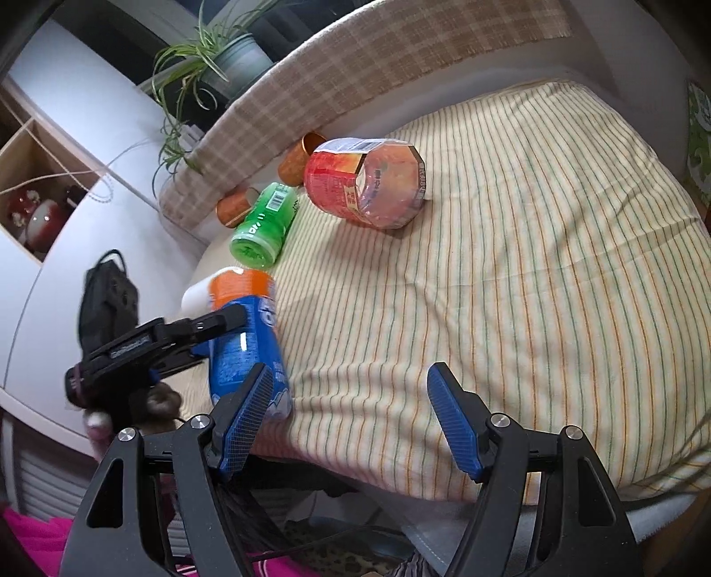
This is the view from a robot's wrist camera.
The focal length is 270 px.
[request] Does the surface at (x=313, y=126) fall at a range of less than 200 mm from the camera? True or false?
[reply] False.
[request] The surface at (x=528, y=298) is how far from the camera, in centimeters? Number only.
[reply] 13.9
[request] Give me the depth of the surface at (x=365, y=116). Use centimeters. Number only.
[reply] 35.3
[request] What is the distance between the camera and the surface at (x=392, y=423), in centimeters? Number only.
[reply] 15.4
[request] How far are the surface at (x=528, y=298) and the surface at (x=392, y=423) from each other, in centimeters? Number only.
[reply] 11.2
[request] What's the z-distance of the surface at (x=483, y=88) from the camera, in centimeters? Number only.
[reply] 26.9
